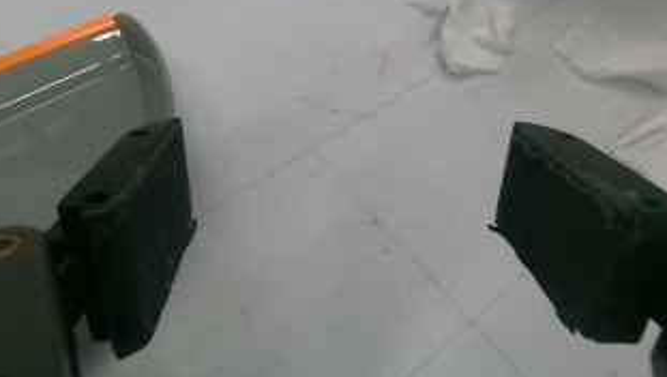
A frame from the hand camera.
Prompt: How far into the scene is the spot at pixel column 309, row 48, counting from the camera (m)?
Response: 0.230 m.

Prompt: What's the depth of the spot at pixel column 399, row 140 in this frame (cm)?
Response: 20.4 cm.

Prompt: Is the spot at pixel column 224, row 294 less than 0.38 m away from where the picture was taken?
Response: Yes.

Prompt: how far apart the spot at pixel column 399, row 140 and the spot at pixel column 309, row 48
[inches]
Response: 2.7 in.

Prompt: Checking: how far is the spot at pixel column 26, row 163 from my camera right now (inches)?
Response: 7.3 in.

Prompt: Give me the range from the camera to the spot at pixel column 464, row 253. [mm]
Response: 178 mm.

